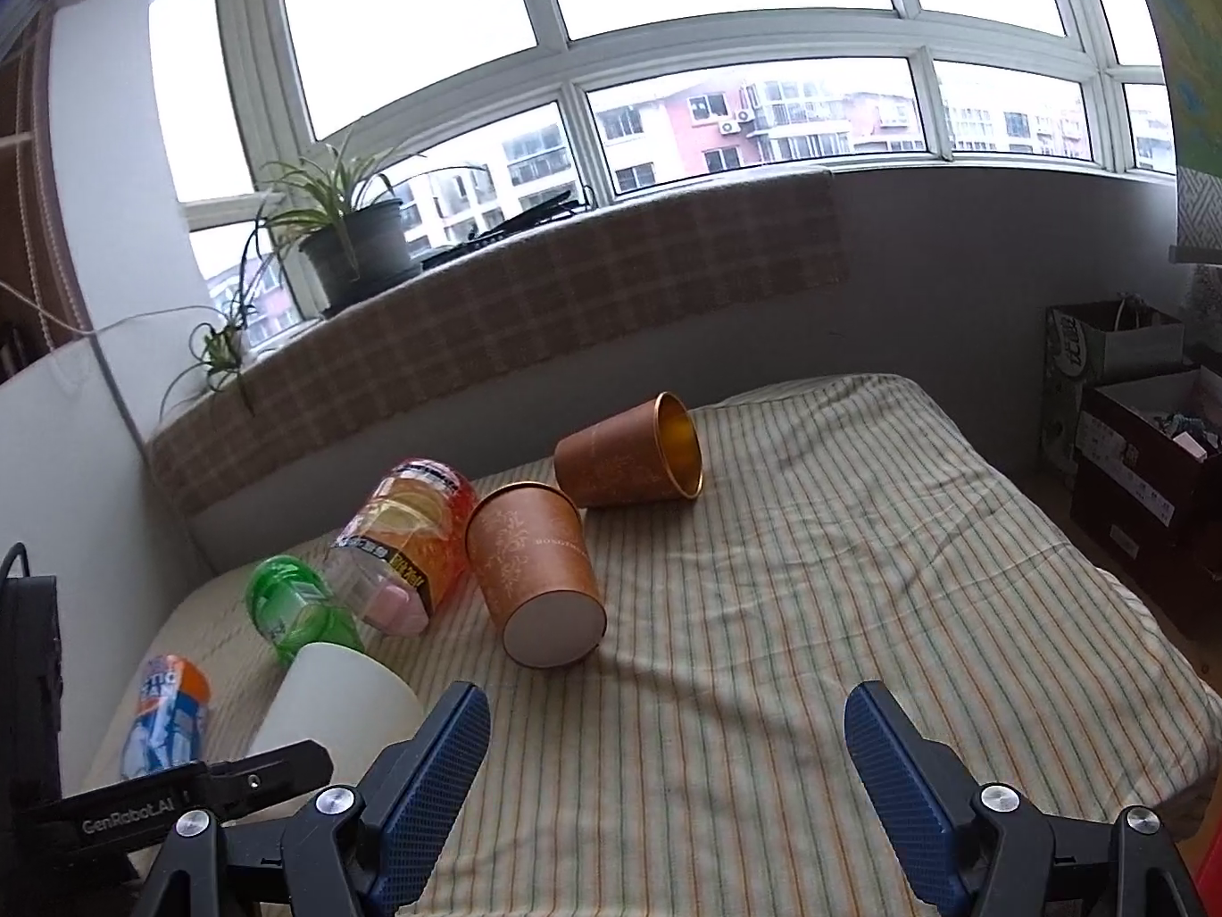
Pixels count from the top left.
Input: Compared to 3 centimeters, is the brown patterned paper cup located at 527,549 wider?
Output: Yes.
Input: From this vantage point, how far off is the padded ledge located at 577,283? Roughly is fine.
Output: 49 centimeters.
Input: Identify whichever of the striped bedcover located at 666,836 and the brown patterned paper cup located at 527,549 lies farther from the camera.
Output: The brown patterned paper cup.
